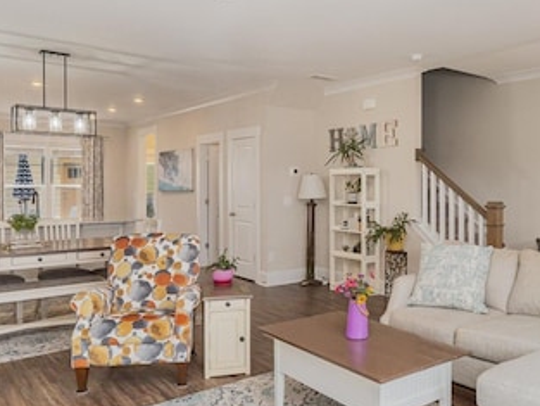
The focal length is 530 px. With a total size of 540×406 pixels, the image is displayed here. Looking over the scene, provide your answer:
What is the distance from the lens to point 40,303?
5923 millimetres

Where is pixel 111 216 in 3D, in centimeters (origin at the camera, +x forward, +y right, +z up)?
(1186, -327, -29)

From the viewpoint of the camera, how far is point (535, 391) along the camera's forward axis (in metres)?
2.06

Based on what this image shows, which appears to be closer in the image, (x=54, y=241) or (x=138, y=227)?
(x=54, y=241)

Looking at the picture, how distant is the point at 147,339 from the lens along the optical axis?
3599 millimetres

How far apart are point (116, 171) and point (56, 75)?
5.07m

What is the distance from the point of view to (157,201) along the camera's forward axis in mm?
10449

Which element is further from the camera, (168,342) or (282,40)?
(282,40)

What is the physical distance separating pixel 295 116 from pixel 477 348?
16.5 feet

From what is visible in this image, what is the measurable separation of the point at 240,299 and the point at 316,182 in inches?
139

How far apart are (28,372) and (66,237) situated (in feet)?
7.87

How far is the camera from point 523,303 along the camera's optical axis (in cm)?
324

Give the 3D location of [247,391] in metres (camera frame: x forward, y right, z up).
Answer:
(3.51, -0.13, -1.22)

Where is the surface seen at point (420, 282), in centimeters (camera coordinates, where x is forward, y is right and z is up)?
(360, 107, -56)

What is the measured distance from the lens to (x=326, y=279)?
23.6 ft

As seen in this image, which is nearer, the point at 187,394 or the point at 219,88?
the point at 187,394

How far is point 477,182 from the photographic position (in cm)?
649

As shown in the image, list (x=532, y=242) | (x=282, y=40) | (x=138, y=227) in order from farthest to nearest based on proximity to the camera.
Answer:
(x=138, y=227) > (x=532, y=242) > (x=282, y=40)

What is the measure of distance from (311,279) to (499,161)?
290 centimetres

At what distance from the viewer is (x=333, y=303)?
19.5 feet

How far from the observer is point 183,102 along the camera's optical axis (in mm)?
8780

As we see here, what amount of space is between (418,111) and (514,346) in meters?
3.62

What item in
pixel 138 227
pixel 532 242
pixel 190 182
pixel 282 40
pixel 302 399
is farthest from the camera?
pixel 190 182
